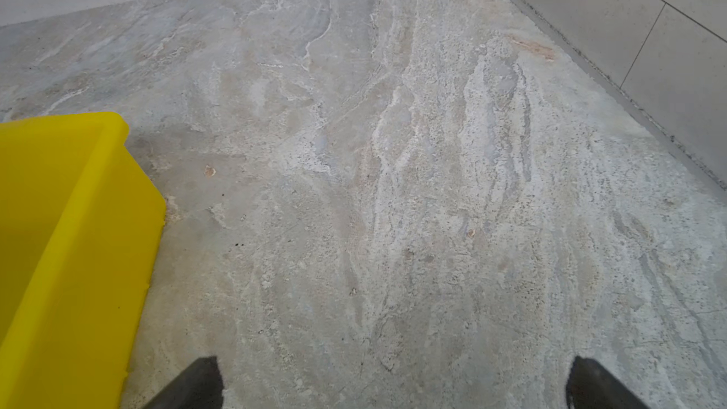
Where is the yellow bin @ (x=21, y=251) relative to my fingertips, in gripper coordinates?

24.4 centimeters to the left; 7.1 centimeters down; 13.2 centimeters forward

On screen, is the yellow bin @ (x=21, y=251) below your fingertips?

No

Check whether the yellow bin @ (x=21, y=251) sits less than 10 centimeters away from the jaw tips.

No

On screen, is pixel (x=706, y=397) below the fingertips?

Yes

